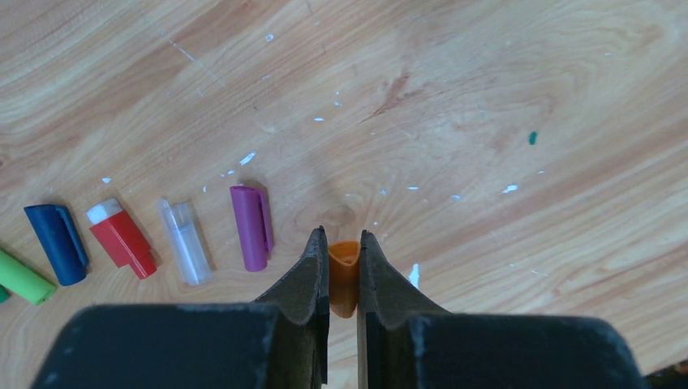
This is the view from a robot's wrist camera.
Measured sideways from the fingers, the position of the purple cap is 4.4 cm left.
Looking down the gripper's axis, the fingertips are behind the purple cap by 1.8 cm.
